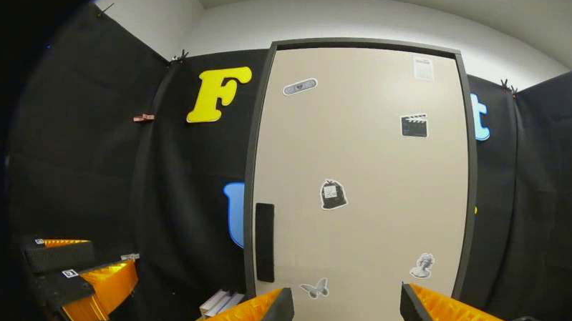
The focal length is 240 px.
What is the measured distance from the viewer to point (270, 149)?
373 mm

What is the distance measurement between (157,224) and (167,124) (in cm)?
49.2

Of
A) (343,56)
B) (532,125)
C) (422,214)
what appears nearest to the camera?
(422,214)

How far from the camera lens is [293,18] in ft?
3.903

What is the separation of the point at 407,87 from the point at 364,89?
7.2 cm

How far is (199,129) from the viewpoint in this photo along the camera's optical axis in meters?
0.970

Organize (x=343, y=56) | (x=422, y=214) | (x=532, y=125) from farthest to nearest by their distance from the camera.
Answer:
(x=532, y=125)
(x=343, y=56)
(x=422, y=214)

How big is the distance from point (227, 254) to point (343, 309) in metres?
0.669

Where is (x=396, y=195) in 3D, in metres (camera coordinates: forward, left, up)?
(0.298, -0.157, -0.056)

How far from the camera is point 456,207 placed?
10.38 inches

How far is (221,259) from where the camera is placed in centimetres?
84.9

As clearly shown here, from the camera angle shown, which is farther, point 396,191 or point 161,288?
point 161,288

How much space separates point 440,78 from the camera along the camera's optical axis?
0.305 meters

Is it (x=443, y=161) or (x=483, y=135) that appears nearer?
(x=443, y=161)

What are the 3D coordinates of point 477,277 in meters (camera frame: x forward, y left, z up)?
(0.617, -0.814, -0.579)

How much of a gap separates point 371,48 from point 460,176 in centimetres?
30.1

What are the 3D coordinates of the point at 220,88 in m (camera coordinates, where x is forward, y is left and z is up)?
(1.002, 0.320, 0.380)

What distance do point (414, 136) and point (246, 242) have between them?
33.1 centimetres

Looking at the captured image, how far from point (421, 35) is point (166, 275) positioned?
72.16 inches

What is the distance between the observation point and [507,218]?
615 millimetres

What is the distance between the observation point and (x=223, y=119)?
96.4 centimetres

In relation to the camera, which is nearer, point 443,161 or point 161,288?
point 443,161

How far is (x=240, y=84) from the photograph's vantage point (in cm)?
99.4
